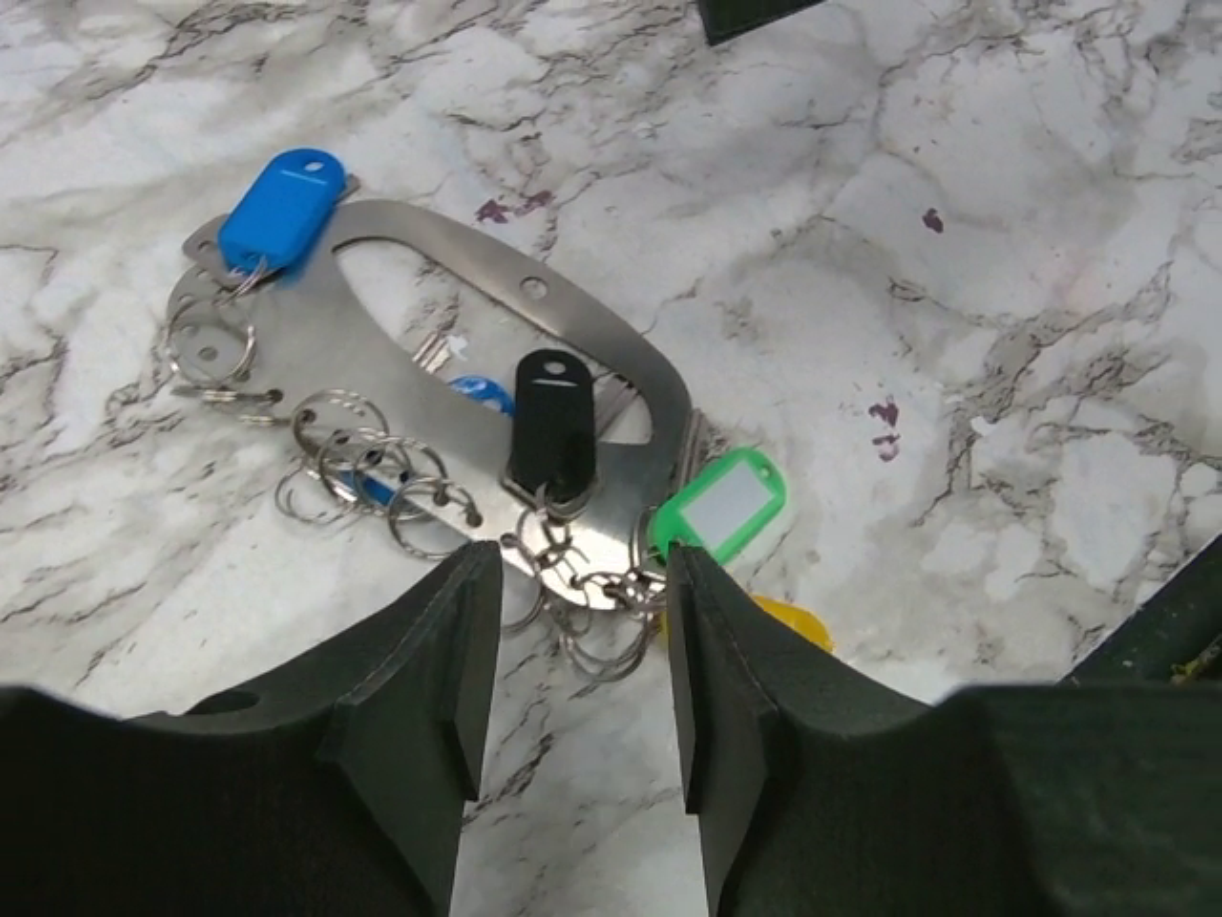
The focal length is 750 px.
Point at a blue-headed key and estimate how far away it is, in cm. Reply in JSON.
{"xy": [273, 228], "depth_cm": 20.2}
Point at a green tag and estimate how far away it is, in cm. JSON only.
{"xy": [736, 495], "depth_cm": 20.8}
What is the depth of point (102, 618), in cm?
17.5
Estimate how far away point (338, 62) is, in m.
0.233
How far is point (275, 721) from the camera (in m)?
0.064
